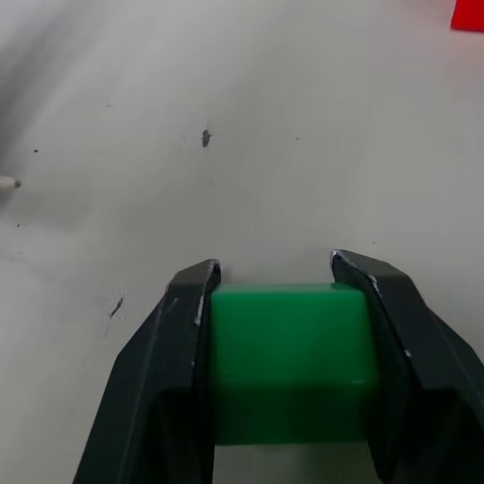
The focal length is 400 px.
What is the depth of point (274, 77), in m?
0.145
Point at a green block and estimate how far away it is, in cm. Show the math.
Location: (291, 353)
Edge pixels: (211, 365), (376, 362)
Apparent size = √((376 - 211)² + (365 - 362)²) = 165 px
Actual size ≈ 2.8 cm
Depth = focal length · actual size / apparent size = 400 · 2.8 / 165 = 6.8 cm
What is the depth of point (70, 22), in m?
0.197
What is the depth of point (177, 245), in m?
0.118
